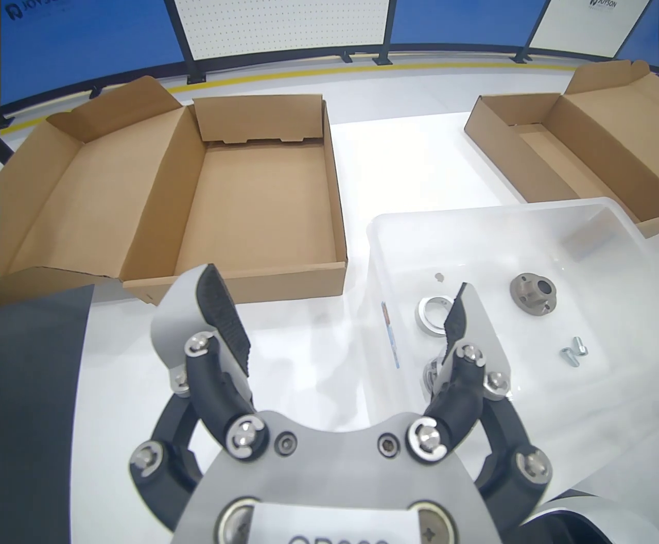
The hub at pixel (529, 292) is how far from the camera in centimetres?
27.6 cm
How much distance separates the camera from the spot at (415, 45) in centimetres?
154.1 cm
Tell me: the spot at (209, 459) or the spot at (289, 301), which is nearer the camera?
the spot at (209, 459)
i need the depth for the spot at (495, 168)
Report lengths in centimetres.
40.3 cm
Estimate the camera's range to the spot at (319, 10). Report lengths in centimetres.
127.9 cm
Tell me if the spot at (563, 476) is beyond 46 cm from the camera. Write 1 for yes and 0 for no.
0
